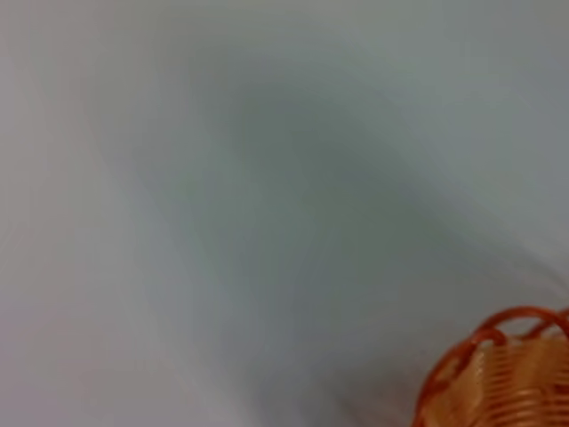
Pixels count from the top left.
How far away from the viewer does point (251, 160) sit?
That's 25.0 cm.
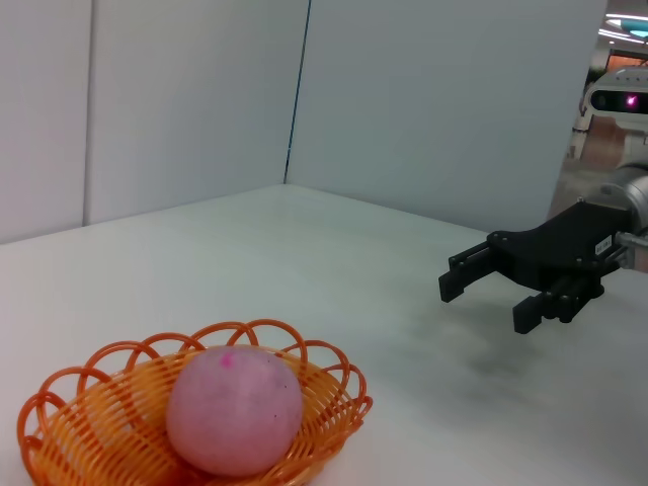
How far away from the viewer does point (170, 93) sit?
That's 61.8 cm.
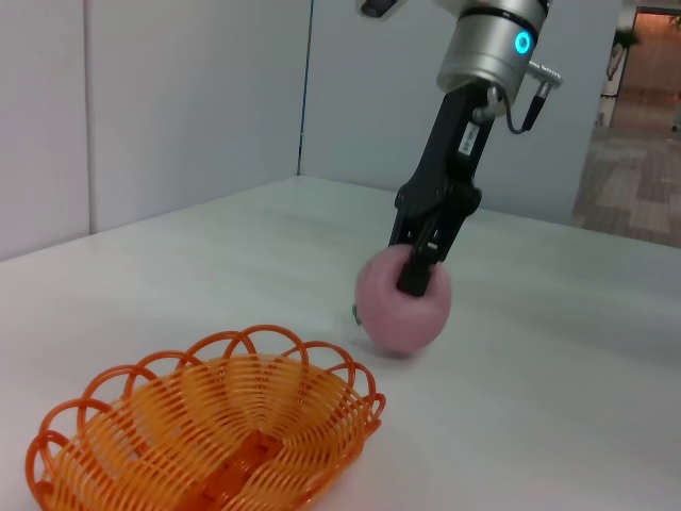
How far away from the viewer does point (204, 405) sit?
That's 31.1 cm.
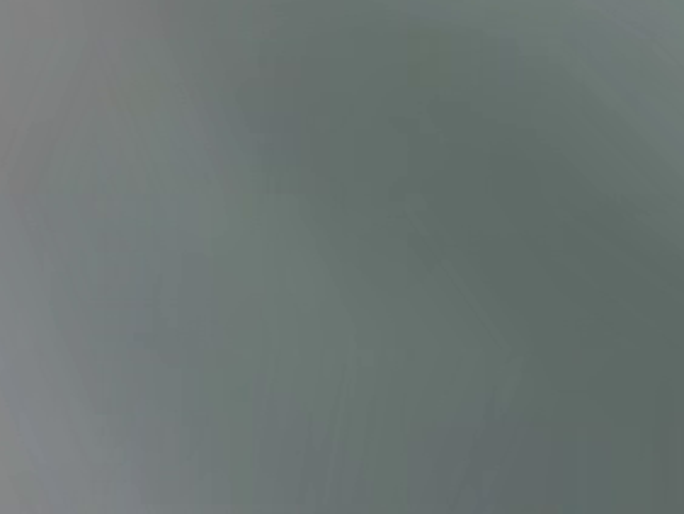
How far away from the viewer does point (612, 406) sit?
That's 24.6 cm.
